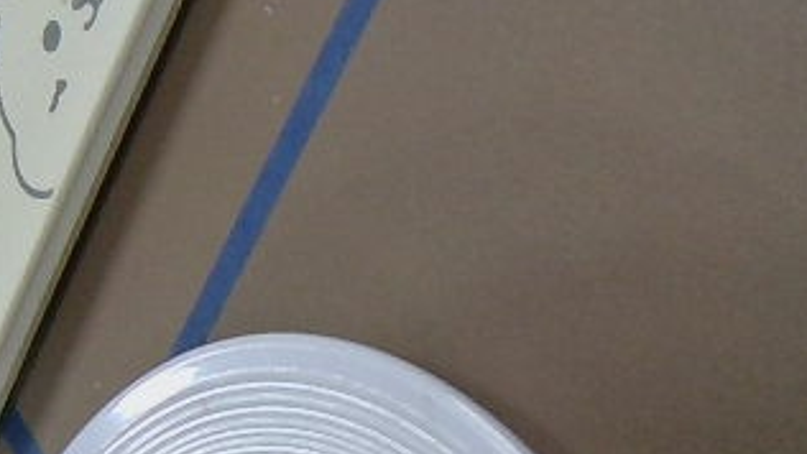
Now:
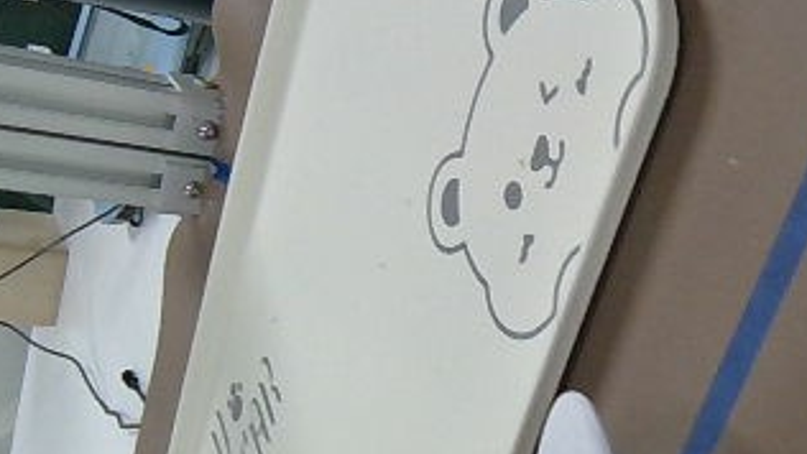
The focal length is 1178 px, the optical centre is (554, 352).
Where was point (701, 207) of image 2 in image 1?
[232, 59]
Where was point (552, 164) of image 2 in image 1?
[94, 3]
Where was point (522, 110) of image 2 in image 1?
out of view
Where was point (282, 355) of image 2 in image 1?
out of view
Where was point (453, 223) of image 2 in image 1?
out of view
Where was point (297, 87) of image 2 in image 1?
out of view
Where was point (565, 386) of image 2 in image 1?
[81, 253]
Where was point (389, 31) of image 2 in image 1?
out of view
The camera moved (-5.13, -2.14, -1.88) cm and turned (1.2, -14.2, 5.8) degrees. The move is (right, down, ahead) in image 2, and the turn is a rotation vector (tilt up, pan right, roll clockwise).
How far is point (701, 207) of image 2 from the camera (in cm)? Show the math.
In image 1: (232, 59)
Lens distortion: small
With the camera's turn undone = (232, 59) rotated by (-1.2, 14.2, -5.8) degrees = (507, 114)
Parallax in x = 507 - 701 = -194 px
Pixels from centre = 507 - 554 = -47 px
Depth = (focal length * move right - pixels from centre * move ahead) / parallax = (1178 * (-5.13) - (-47) * (-1.88)) / (-194) = (-6043.14 - 88.36) / (-194) = -6131.5 / (-194) = 31.6 cm
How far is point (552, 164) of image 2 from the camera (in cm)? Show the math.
In image 1: (94, 3)
Lens distortion: small
With the camera's turn undone = (94, 3) rotated by (-1.2, 14.2, -5.8) degrees = (379, 82)
Parallax in x = 379 - 552 = -173 px
Pixels from centre = 379 - 554 = -175 px
Depth = (focal length * move right - pixels from centre * move ahead) / parallax = (1178 * (-5.13) - (-175) * (-1.88)) / (-173) = (-6043.14 - 329) / (-173) = -6372.14 / (-173) = 36.8 cm
